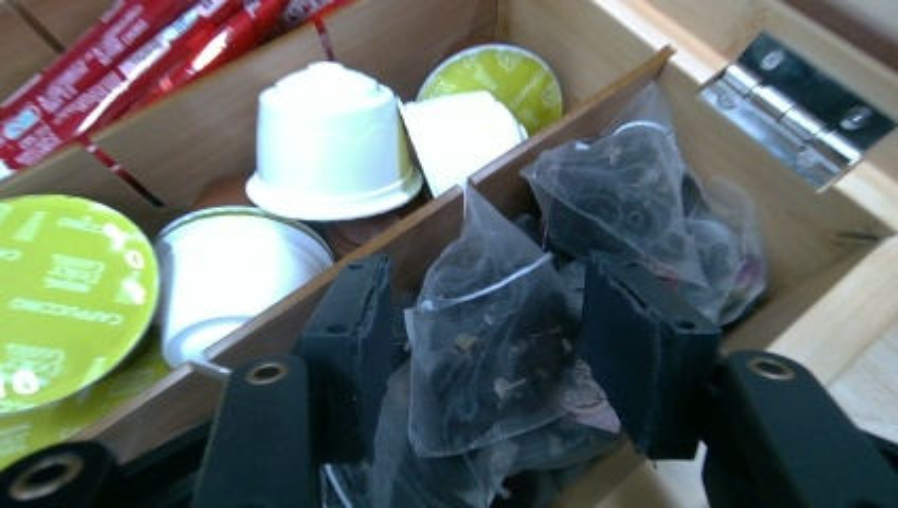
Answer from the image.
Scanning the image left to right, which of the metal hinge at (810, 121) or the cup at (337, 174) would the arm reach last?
the metal hinge

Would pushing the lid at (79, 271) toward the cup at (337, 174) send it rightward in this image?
yes

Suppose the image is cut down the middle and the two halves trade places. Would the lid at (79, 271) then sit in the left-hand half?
no

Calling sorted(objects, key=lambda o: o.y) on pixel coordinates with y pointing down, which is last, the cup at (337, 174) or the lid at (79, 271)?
the lid

